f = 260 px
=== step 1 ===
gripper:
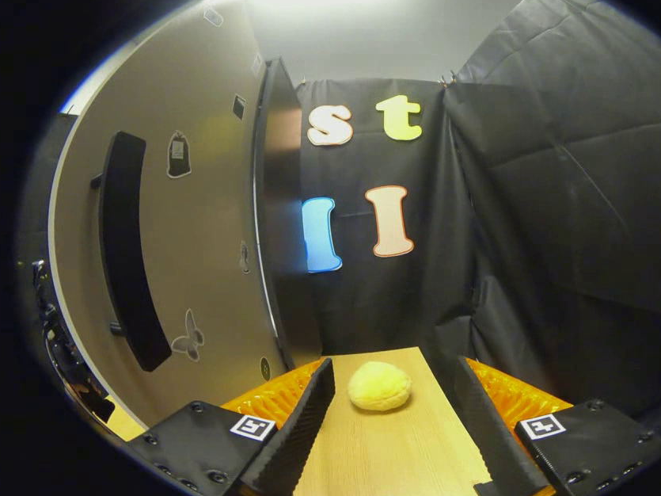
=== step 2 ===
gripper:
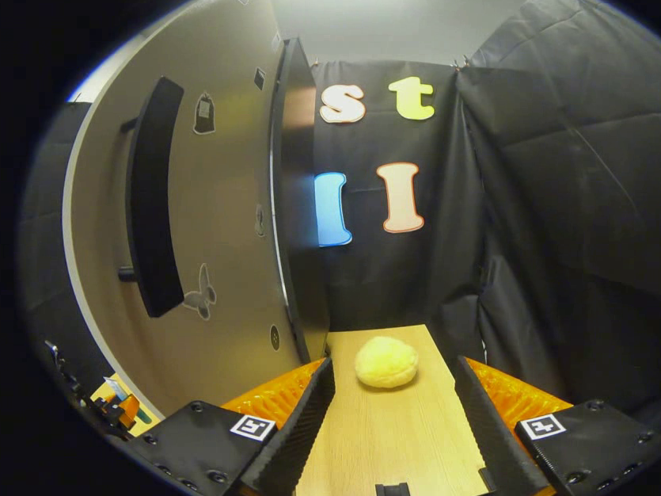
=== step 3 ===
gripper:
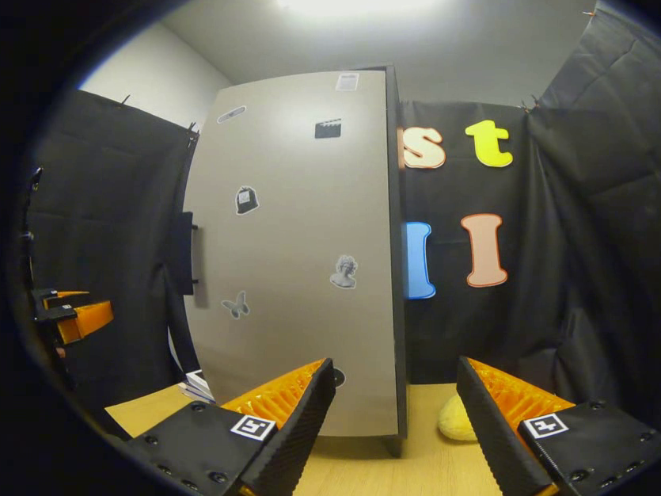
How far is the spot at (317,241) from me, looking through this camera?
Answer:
36.7 cm
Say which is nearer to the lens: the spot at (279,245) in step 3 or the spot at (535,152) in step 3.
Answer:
the spot at (279,245) in step 3
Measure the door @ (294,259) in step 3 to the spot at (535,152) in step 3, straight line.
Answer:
108.3 cm
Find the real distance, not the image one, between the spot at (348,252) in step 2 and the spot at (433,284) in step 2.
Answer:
38.6 cm
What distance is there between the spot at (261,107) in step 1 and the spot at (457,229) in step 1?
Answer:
82.8 cm
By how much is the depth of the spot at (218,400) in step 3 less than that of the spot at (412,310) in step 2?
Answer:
60.5 cm
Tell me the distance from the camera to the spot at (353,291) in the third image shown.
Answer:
35.4 cm
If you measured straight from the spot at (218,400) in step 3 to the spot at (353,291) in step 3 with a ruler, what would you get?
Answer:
39.2 cm
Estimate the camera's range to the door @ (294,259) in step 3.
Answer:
37.1 cm
